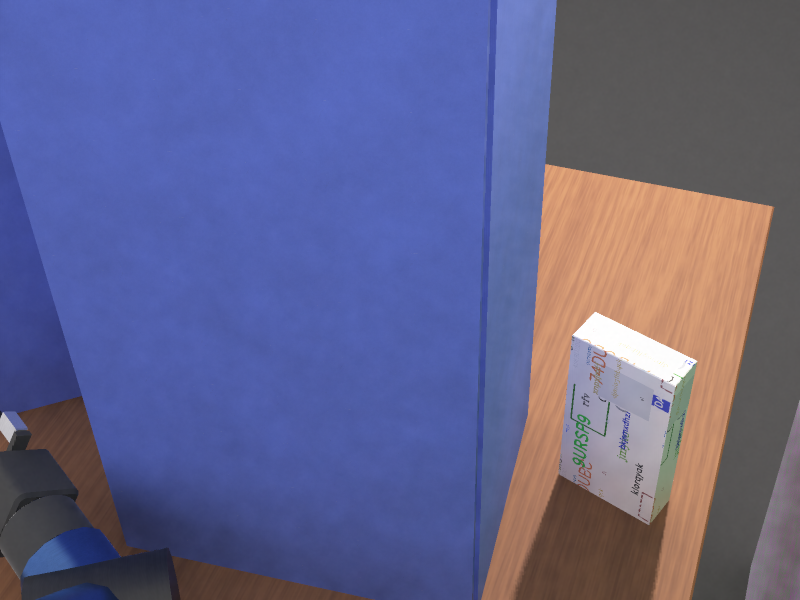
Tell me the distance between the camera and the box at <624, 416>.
39.1 in

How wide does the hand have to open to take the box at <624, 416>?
4.0 in

